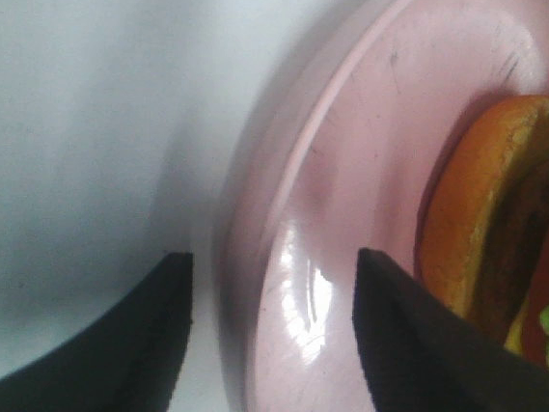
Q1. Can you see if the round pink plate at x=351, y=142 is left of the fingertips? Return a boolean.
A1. false

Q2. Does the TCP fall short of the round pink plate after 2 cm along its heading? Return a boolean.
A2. true

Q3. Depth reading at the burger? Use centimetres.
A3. That's 15.8 cm.

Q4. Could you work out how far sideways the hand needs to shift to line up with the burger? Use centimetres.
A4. 7.6 cm to the right.

